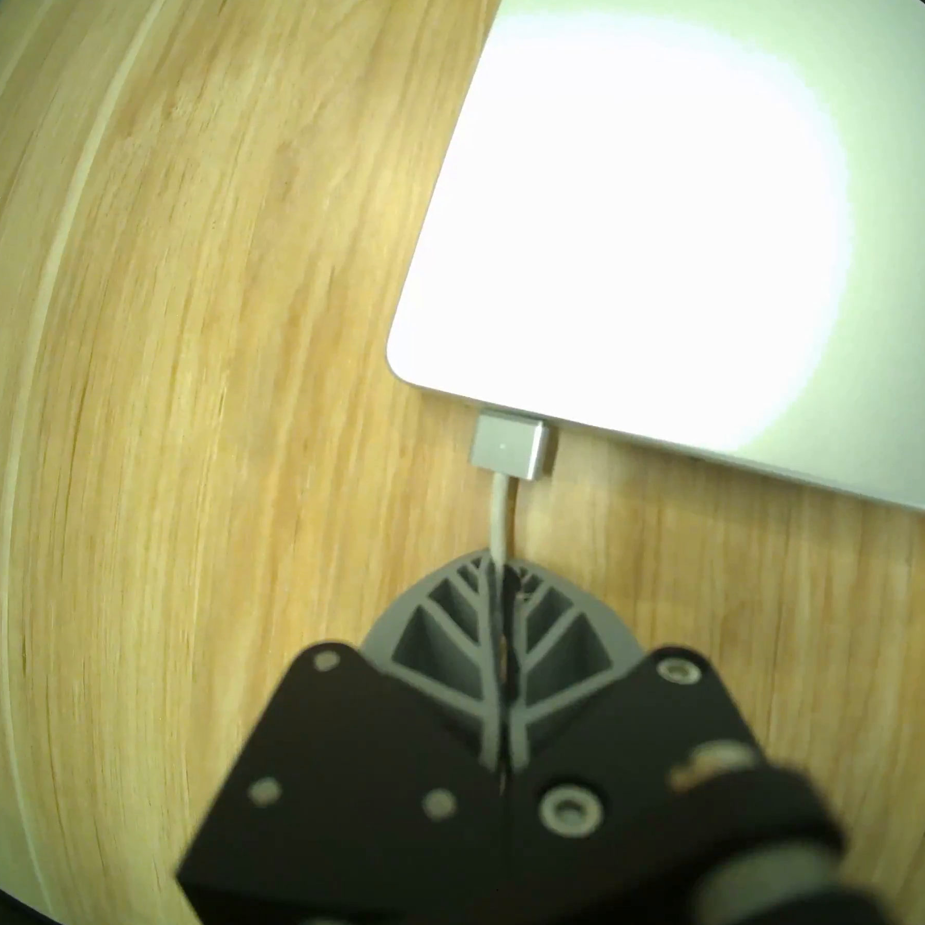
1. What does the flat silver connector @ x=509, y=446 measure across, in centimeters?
1.7 centimeters.
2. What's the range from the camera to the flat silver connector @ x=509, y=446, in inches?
4.4 inches.
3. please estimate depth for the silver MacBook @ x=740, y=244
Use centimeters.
10.4 centimeters.
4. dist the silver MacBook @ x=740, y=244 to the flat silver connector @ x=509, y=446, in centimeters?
6.7 centimeters.
